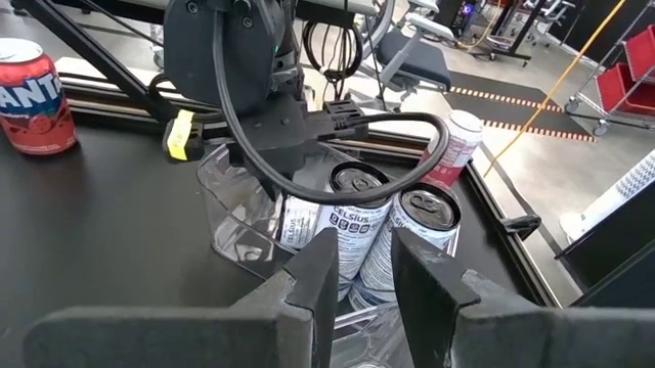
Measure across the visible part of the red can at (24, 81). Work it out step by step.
Actual span ≈ 13.1 cm
Endpoints: (12, 39), (46, 155)
Span in the image = √((46 - 12)² + (155 - 39)²) = 121 px
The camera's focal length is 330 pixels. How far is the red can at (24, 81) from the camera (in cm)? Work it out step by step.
Depth = focal length · actual span / span in the image = 330 · 13.1 / 121 = 35.7 cm
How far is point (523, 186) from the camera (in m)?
2.272
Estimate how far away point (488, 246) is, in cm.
49.6
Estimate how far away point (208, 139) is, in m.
0.295
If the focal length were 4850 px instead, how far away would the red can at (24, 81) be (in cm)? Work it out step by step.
Depth = focal length · actual span / span in the image = 4850 · 13.1 / 121 = 525.1 cm
